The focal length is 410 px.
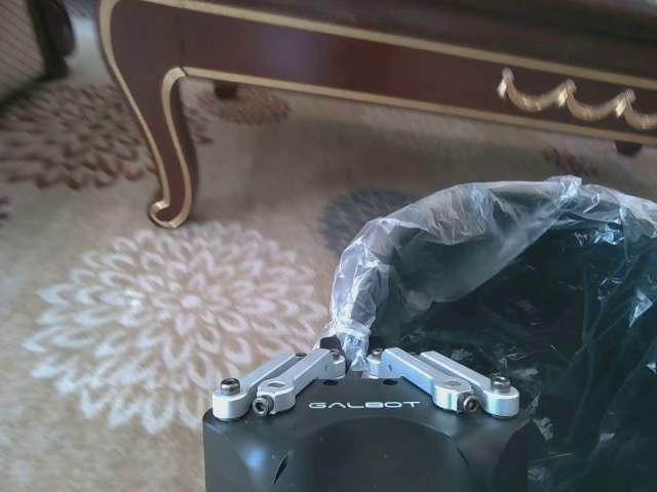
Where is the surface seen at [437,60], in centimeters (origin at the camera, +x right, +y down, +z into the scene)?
(16.6, -29.1, 61.4)

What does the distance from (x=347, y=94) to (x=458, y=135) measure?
2.927 feet

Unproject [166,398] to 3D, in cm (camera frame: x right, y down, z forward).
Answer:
(-22.1, 20.0, 54.8)

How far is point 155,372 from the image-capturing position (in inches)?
22.59

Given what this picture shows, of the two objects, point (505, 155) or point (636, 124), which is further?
point (505, 155)

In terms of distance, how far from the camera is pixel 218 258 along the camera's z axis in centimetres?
76.4

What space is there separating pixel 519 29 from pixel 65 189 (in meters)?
0.896

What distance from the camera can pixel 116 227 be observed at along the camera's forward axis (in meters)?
0.784

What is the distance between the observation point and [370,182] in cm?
106.6

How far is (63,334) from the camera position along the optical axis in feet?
1.950

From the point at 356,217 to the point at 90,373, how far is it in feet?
1.972

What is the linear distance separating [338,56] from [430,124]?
3.064 feet

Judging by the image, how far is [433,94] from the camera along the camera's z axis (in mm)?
650

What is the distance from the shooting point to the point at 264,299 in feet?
2.319

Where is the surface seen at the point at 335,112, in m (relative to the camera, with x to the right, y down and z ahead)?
(0.021, -0.480, 1.391)

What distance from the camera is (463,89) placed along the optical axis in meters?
0.646

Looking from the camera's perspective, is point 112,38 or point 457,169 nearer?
point 112,38

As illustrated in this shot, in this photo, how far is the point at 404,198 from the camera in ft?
3.392

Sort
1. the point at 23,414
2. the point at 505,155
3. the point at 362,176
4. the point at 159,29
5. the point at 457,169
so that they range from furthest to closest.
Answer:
1. the point at 505,155
2. the point at 457,169
3. the point at 362,176
4. the point at 159,29
5. the point at 23,414

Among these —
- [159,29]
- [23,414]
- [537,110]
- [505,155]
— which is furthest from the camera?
[505,155]

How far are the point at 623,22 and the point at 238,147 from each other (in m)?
0.850

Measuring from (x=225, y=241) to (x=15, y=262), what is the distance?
13.75 inches
